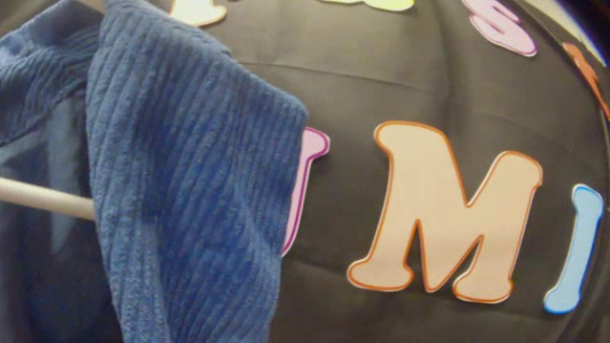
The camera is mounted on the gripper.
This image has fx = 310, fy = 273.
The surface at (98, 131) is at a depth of 73mm.
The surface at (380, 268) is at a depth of 462mm.
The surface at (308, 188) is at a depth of 499mm.
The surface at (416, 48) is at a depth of 544mm.
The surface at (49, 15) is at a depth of 83mm.
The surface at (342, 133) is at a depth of 512mm.
